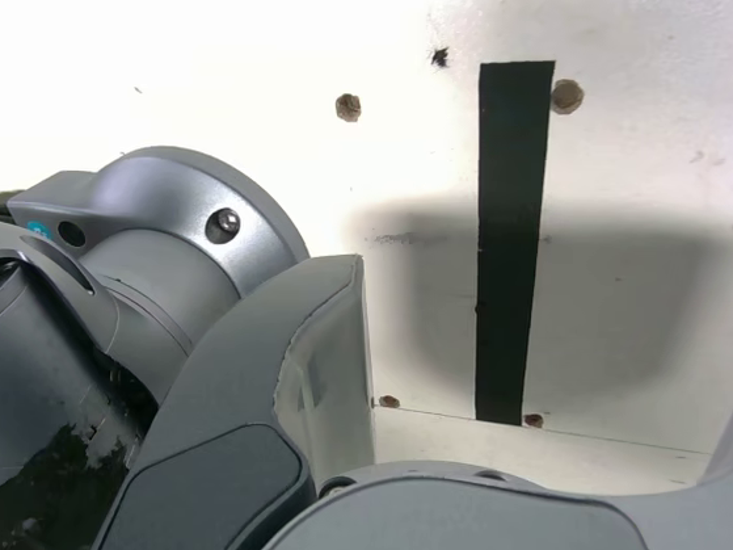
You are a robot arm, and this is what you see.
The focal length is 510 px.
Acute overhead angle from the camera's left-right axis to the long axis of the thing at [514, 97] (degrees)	83 degrees
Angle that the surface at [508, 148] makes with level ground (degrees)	1 degree
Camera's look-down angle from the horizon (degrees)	52 degrees
